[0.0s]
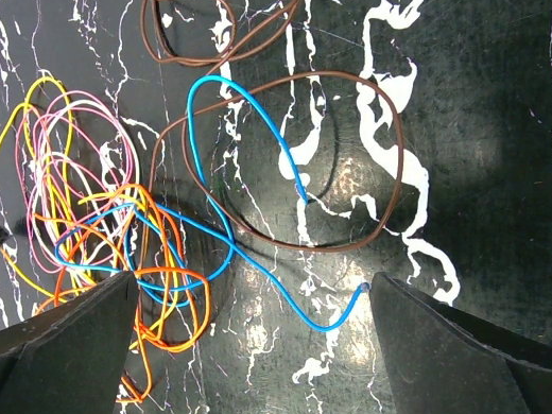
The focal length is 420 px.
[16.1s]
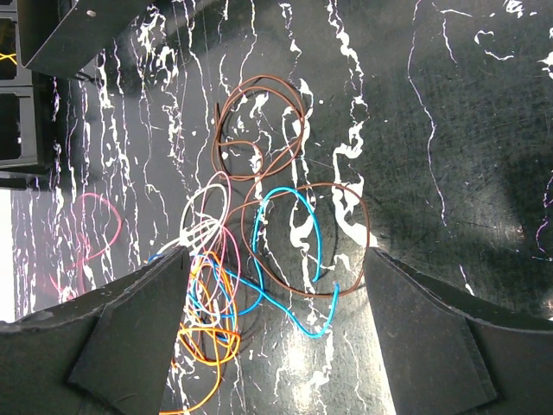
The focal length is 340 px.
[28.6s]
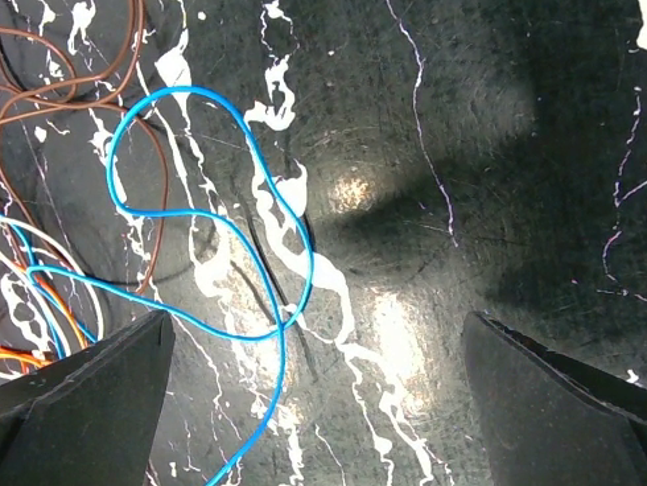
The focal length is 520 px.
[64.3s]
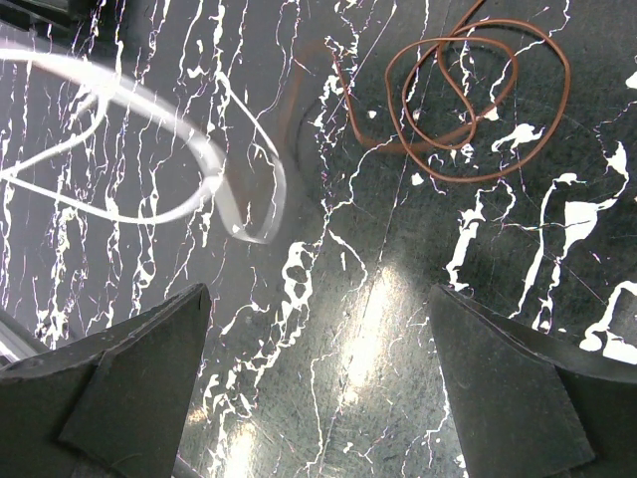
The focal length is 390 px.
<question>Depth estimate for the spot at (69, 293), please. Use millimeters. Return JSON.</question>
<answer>{"result_mm": 403}</answer>
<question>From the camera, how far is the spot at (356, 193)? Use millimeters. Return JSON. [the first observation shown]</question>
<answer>{"result_mm": 175}</answer>
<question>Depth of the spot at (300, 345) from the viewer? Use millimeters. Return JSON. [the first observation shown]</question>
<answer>{"result_mm": 201}</answer>
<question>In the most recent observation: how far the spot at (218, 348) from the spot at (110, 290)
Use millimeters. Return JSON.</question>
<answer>{"result_mm": 145}</answer>
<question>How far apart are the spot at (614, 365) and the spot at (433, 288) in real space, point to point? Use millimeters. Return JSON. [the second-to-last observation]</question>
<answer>{"result_mm": 57}</answer>
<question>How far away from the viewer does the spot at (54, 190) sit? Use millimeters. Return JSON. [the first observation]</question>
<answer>{"result_mm": 278}</answer>
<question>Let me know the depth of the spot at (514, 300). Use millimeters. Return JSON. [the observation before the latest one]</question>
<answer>{"result_mm": 157}</answer>
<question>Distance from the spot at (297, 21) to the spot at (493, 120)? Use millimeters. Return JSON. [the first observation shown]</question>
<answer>{"result_mm": 87}</answer>
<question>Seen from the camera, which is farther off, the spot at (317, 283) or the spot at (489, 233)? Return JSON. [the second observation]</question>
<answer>{"result": "spot at (317, 283)"}</answer>
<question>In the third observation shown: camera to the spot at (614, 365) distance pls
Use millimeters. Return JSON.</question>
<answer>{"result_mm": 149}</answer>
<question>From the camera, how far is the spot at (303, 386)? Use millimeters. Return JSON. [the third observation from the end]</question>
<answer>{"result_mm": 241}</answer>
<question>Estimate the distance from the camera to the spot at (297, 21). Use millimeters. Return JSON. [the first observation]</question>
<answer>{"result_mm": 177}</answer>
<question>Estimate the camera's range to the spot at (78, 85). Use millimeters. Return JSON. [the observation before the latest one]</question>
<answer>{"result_mm": 208}</answer>
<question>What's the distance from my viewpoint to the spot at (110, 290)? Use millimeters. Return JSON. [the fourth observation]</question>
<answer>{"result_mm": 365}</answer>
